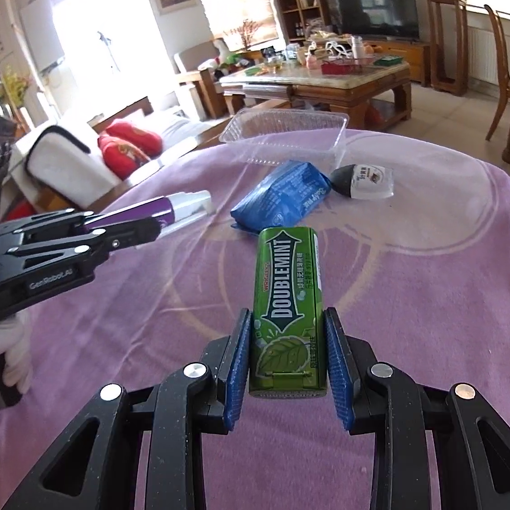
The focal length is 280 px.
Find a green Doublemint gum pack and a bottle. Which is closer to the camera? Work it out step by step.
Green Doublemint gum pack: pixel (288, 293), depth ~ 11.3 cm
Bottle: pixel (144, 211), depth ~ 17.9 cm
Comparison: 11.3 < 17.9
Closer to the camera: green Doublemint gum pack
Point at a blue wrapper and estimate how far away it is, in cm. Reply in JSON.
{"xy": [283, 198], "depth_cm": 19.7}
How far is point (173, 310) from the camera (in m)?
0.180
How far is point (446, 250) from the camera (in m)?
0.162
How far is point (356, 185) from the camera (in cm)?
20.7
